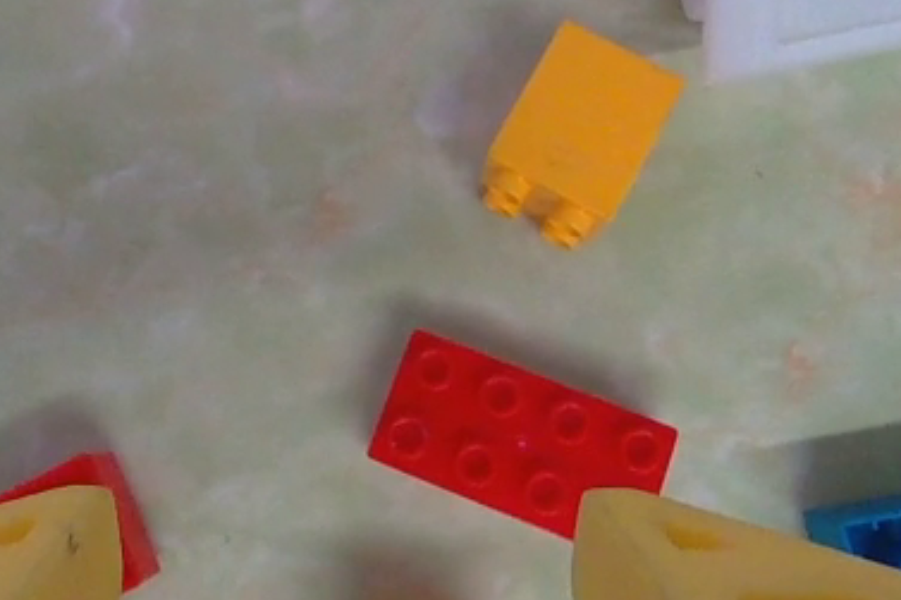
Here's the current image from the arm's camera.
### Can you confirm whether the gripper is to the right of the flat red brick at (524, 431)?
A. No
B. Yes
A

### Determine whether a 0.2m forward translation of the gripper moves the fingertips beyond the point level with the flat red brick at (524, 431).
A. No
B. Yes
B

